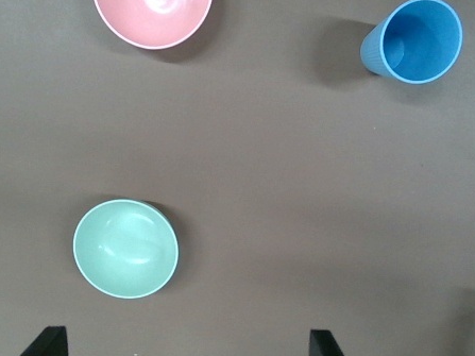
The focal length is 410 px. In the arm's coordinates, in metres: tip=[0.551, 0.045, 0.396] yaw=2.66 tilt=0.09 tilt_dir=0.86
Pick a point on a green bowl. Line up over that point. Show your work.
Green bowl: pixel (125, 246)
Spot straight below the gripper: (214, 171)
Error right in the picture ~ -0.127 m
Error up in the picture ~ -0.103 m
Picture right, in the arm's axes = (cos(yaw), sin(yaw)) = (cos(2.66), sin(2.66)) = (-0.886, 0.463)
Picture up, in the arm's axes = (-sin(yaw), cos(yaw)) = (-0.463, -0.886)
Move = error right * picture right + error up * picture up = -0.127 * (-0.886, 0.463) + (-0.103) * (-0.463, -0.886) = (0.160, 0.032) m
Target = tip + move = (0.551, 0.045) + (0.160, 0.032) = (0.711, 0.077) m
Length of the move = sqrt(0.160**2 + 0.032**2) = 0.163 m
Lined up before moving (within 0.02 m)? 0.163 >= 0.02, so no
